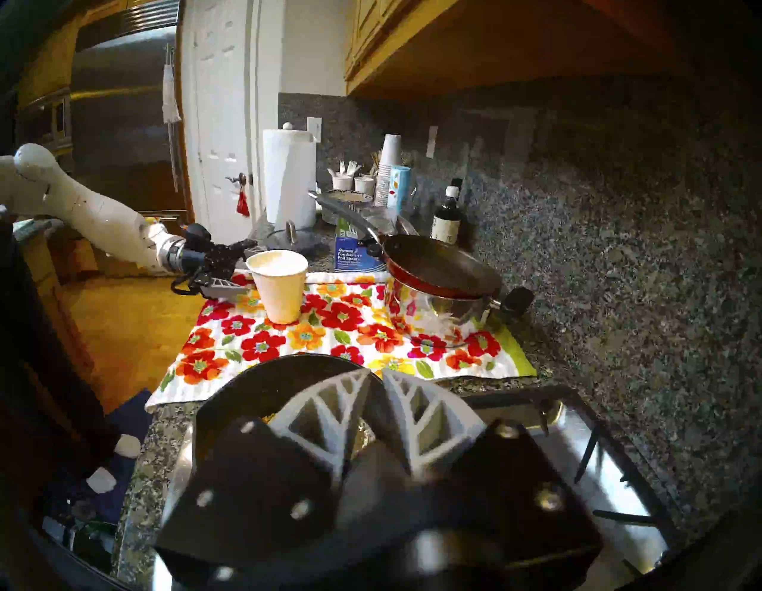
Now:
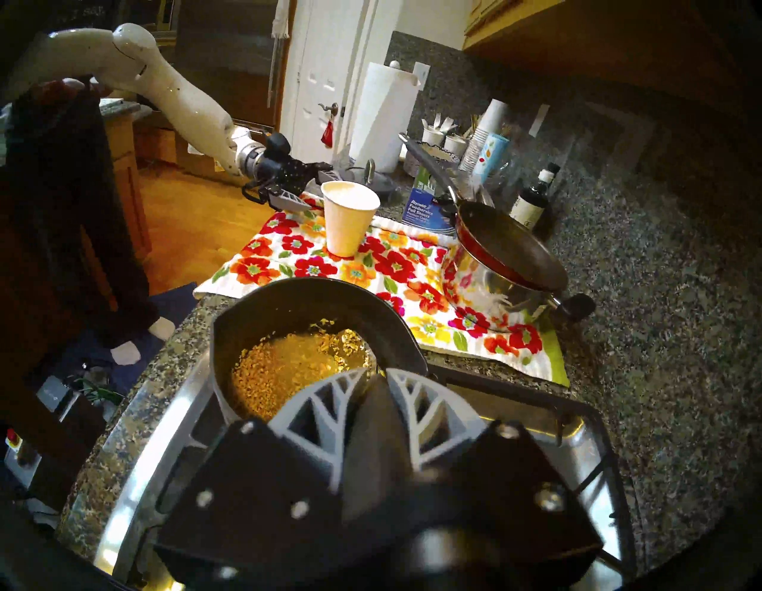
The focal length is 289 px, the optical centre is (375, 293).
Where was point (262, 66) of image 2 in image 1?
[162, 154]
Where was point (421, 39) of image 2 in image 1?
[307, 95]
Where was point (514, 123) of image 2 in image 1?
[411, 150]
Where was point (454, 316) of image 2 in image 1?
[411, 347]
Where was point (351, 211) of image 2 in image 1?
[283, 278]
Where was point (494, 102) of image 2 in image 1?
[388, 136]
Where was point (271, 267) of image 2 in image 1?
[217, 357]
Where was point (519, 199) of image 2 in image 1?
[436, 219]
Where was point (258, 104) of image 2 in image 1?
[166, 192]
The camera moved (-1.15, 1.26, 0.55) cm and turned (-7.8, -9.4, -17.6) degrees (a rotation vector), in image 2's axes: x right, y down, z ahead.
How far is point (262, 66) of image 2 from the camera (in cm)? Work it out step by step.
Same point in image 1: (162, 154)
Lens distortion: too large to triangulate
Depth by eye ≈ 184.5 cm
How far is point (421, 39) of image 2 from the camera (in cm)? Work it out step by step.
Same point in image 1: (307, 95)
Lens distortion: too large to triangulate
Depth by eye ≈ 110.5 cm
